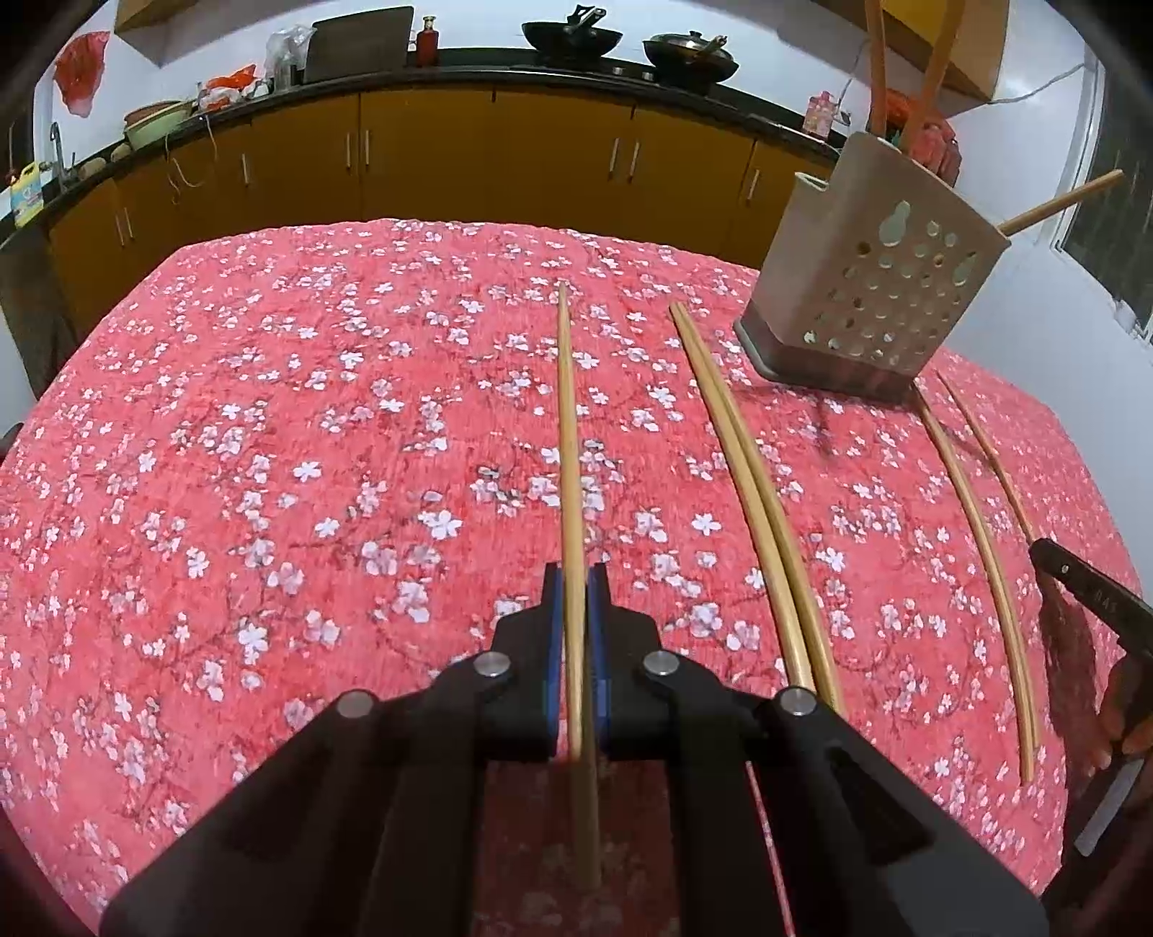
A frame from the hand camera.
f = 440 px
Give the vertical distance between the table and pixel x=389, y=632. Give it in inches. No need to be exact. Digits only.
0
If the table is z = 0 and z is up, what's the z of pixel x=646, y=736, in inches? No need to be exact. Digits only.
2
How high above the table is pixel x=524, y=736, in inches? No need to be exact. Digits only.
2
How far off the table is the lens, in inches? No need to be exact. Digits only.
5
